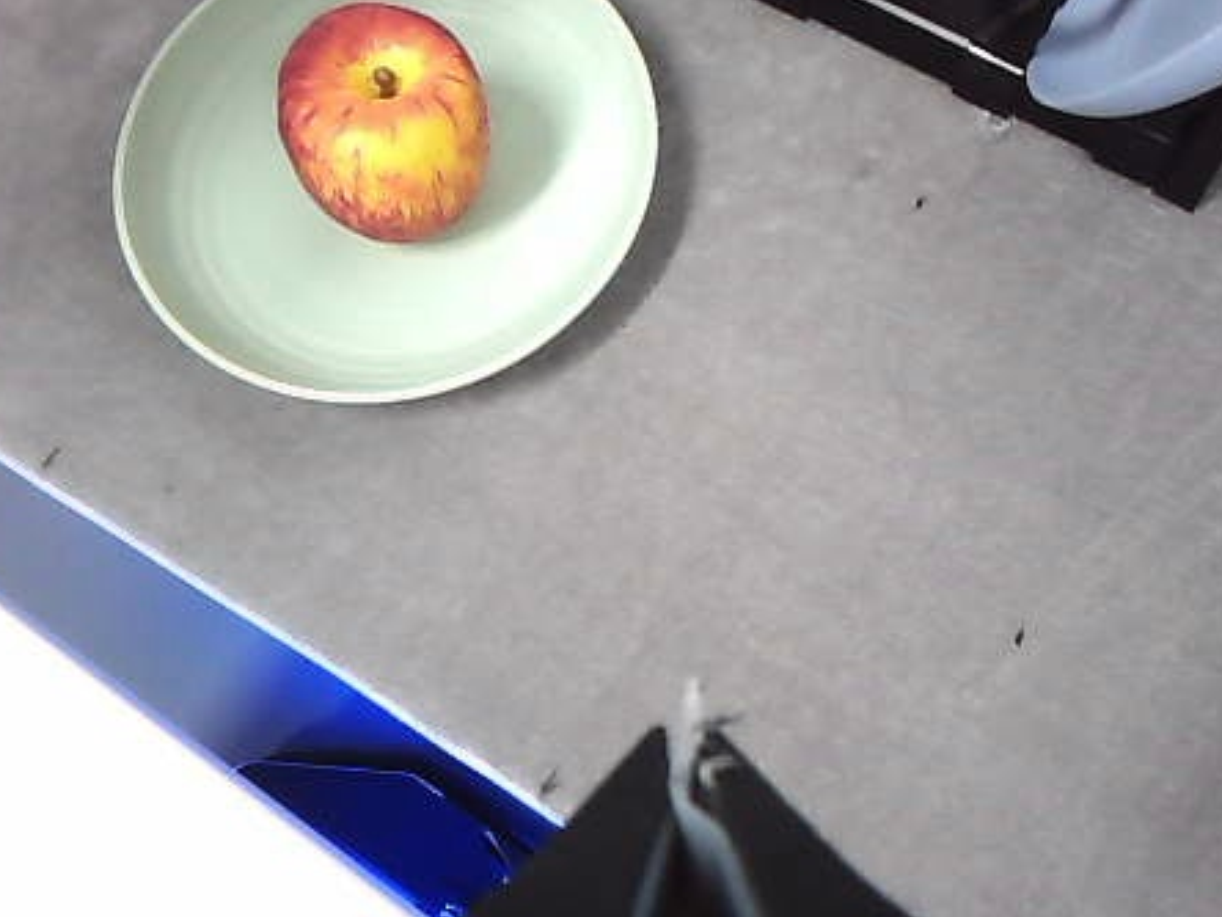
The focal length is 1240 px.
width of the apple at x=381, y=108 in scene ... 7 centimetres
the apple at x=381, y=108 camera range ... 40 centimetres
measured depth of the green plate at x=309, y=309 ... 46 centimetres
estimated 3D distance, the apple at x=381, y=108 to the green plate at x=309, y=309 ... 9 centimetres
